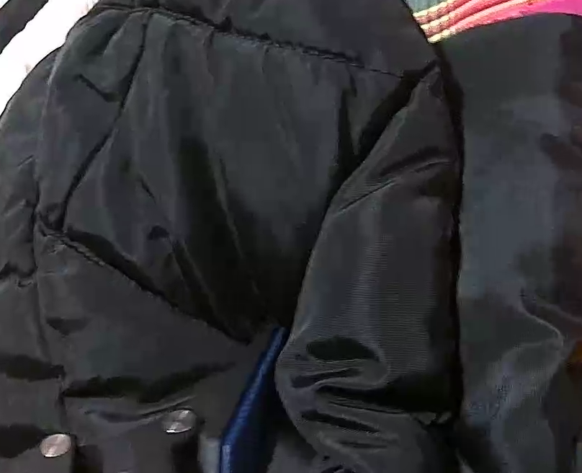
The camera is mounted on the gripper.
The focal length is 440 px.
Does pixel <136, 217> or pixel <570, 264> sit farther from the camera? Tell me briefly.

Pixel <136, 217> is the more distant one.

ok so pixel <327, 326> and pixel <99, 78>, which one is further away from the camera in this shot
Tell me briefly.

That would be pixel <99, 78>.

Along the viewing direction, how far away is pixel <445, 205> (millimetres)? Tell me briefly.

Around 87 mm.

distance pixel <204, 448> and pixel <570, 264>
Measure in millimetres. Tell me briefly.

It comes to 78 mm.

